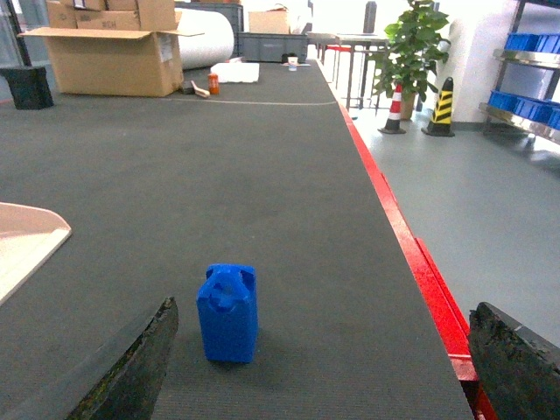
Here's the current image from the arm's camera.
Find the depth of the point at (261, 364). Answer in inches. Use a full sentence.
The point at (261, 364) lies at roughly 13.0 inches from the camera.
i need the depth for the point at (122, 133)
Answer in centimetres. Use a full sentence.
Seen from the camera, the point at (122, 133) lies at a depth of 100.3 centimetres.
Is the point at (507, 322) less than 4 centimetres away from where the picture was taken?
no
